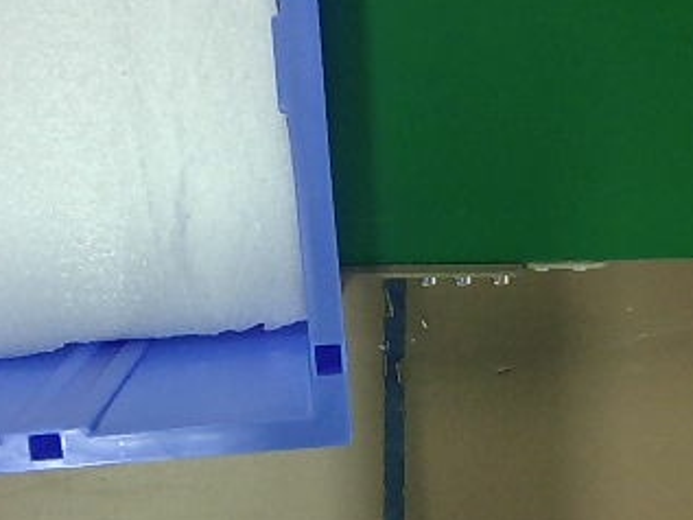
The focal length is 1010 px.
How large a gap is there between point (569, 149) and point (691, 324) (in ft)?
0.443

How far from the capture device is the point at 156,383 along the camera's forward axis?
376 millimetres

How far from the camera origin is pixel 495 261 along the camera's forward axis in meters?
0.389

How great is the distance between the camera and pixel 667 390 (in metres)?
0.475

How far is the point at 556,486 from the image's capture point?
479 millimetres

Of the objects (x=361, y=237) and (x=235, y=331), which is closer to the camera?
(x=361, y=237)

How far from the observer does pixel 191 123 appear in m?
0.413

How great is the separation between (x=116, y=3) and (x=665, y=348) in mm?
287

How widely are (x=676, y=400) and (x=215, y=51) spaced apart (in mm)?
264

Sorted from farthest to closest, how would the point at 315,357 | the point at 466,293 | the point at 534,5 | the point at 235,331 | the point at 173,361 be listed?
the point at 466,293 > the point at 235,331 > the point at 173,361 > the point at 534,5 > the point at 315,357

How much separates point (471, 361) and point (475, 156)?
0.121 metres

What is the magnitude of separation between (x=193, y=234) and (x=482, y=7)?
0.146m

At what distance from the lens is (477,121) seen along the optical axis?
382 mm

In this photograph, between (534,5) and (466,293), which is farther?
(466,293)

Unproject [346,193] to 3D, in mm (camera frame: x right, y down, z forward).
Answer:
(0, -25, 382)

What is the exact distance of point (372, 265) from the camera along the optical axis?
386 mm

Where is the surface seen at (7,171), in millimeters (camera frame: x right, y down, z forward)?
(-139, -36, 412)

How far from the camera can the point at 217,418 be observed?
1.098 feet

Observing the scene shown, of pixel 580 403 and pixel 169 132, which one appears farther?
pixel 580 403

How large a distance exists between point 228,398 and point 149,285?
0.089 meters

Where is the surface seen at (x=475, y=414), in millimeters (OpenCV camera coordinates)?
(60, 72, 472)

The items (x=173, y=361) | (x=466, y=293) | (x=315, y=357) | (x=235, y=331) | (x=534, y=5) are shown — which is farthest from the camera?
(x=466, y=293)

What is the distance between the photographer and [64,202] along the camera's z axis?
415mm
